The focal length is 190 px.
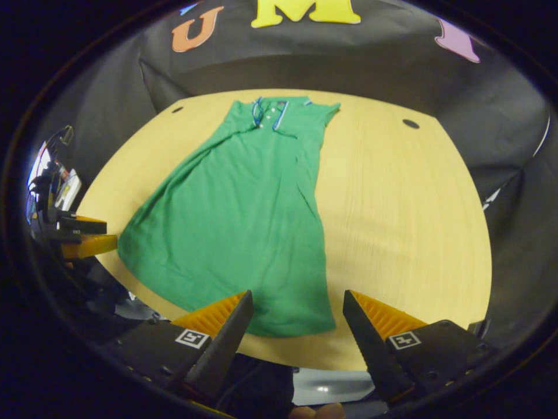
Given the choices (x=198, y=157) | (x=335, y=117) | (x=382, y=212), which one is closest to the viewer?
(x=382, y=212)

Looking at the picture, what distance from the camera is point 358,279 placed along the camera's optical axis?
0.194 m

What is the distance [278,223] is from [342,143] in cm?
23.1

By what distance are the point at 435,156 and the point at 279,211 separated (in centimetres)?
38.5

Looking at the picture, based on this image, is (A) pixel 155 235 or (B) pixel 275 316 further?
(A) pixel 155 235

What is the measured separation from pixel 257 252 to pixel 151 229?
19.2cm

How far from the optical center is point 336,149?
327mm

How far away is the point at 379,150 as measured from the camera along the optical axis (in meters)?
0.317

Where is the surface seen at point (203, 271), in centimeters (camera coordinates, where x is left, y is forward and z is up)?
(10.1, 21.8, -9.0)

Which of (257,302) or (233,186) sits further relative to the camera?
(233,186)

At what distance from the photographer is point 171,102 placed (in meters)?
0.695

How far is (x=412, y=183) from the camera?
26.4cm

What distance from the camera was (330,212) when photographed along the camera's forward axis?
0.824ft

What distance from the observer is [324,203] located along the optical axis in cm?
26.1

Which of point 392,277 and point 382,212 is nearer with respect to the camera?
point 392,277

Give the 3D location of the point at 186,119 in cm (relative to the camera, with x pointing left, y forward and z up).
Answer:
(31.4, 49.3, 33.6)

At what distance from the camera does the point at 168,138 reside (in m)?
0.430

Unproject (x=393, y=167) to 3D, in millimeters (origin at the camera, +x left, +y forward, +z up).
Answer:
(-207, 288, 89)

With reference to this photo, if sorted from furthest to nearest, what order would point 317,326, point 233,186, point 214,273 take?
point 233,186, point 214,273, point 317,326

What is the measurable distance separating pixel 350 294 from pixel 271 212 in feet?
0.531

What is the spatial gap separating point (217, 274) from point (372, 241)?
8.13 inches

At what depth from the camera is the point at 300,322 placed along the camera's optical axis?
17.2 centimetres

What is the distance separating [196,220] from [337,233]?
203 mm
